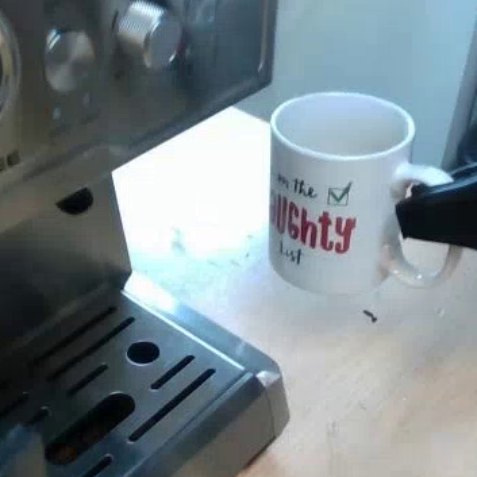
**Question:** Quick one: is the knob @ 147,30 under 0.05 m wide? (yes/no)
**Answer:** Yes

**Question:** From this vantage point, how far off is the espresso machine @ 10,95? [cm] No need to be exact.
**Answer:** Approximately 24 cm

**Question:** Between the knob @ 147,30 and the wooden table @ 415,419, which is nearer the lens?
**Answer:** The knob

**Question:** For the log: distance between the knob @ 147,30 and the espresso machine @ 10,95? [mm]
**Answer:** Approximately 51 mm

